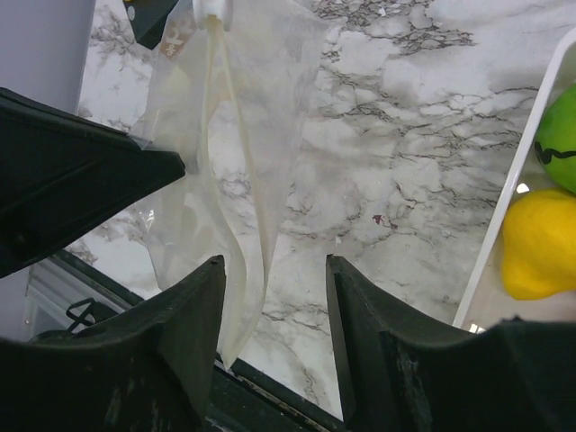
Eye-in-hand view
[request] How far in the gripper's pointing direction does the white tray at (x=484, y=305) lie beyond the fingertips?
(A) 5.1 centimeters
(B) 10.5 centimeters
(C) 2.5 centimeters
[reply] (A) 5.1 centimeters
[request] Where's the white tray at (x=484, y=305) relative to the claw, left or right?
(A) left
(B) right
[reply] (B) right
